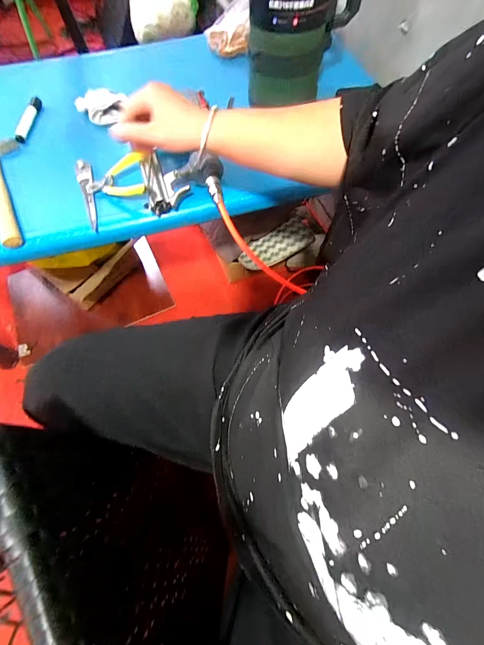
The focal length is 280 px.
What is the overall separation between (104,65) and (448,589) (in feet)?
3.670

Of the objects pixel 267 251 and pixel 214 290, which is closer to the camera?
pixel 267 251

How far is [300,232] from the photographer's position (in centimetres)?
88.1

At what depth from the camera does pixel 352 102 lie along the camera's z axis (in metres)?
0.306

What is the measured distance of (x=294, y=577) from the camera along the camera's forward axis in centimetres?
24.4

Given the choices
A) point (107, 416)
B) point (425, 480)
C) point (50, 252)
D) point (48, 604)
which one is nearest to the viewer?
point (425, 480)

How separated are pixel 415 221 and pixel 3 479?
326mm

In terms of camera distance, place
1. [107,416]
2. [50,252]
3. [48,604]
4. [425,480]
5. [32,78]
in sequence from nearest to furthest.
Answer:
[425,480] → [48,604] → [107,416] → [50,252] → [32,78]

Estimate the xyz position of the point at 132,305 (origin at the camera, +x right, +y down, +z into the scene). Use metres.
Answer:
(-0.379, -0.059, 0.973)

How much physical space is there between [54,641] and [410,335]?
0.269 metres

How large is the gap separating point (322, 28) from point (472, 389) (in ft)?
2.096

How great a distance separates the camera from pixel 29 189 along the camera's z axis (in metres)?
0.515

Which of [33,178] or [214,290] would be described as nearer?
[33,178]

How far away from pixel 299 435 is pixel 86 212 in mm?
506

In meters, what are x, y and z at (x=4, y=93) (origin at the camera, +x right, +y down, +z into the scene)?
(-0.610, -0.587, 0.719)

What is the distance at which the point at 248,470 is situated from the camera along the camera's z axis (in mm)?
289

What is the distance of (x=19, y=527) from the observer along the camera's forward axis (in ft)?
0.622

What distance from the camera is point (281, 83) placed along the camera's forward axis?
1.823 ft

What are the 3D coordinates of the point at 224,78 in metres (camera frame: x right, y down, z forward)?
(-0.046, -0.641, 0.737)

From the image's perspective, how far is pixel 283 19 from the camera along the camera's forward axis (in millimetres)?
460

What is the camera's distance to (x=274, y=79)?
551 millimetres

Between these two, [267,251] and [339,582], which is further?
[267,251]

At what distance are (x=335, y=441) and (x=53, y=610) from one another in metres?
0.205
